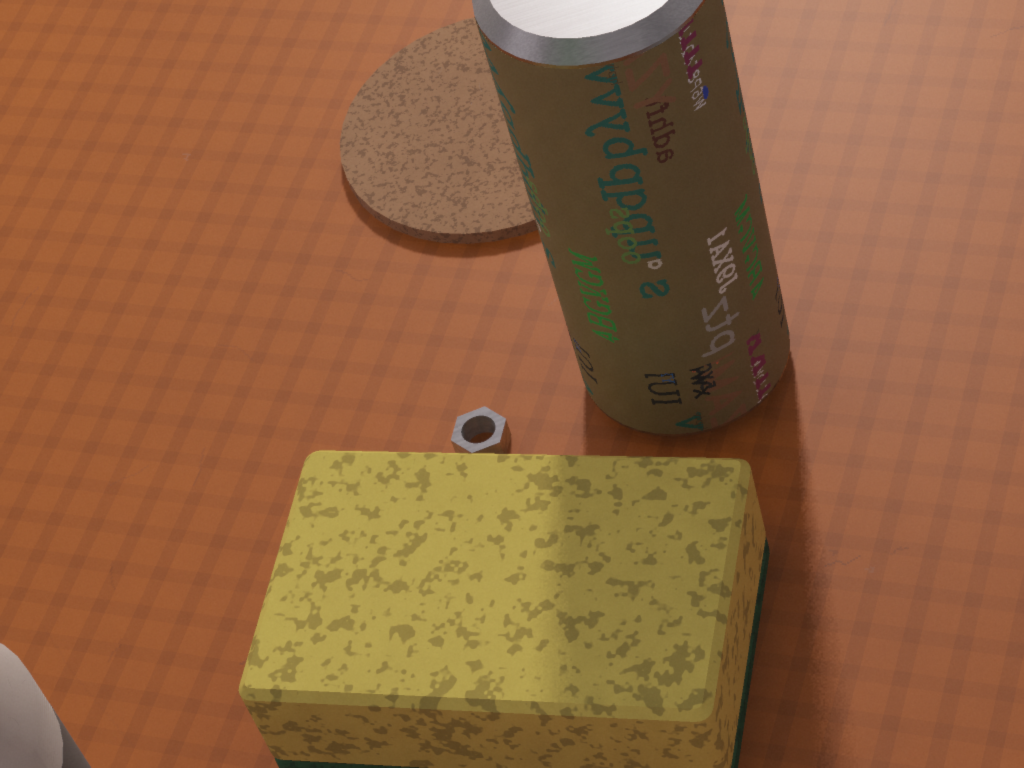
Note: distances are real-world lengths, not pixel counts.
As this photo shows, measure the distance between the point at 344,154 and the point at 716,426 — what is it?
153 mm

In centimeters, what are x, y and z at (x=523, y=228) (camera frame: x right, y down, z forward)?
(0.3, -4.2, 68.4)

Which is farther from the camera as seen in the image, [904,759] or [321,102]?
[321,102]

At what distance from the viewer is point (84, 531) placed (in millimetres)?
651

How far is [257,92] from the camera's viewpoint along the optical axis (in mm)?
745

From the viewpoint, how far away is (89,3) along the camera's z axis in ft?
2.585

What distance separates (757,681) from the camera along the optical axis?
22.83 inches

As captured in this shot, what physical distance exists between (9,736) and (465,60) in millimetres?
300

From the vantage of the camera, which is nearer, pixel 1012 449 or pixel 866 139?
pixel 1012 449

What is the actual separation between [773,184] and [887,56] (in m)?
0.054

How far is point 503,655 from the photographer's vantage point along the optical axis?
0.556 m

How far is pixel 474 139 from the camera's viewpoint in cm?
70.7

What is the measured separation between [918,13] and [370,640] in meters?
0.258

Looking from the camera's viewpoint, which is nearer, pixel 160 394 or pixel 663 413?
pixel 663 413

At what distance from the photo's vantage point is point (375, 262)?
69.1 centimetres

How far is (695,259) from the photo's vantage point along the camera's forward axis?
0.579 m

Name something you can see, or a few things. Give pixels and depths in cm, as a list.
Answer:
- sponge (511,612): 56.3 cm

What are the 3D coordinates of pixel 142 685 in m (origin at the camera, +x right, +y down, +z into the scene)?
(-0.089, 0.073, 0.616)
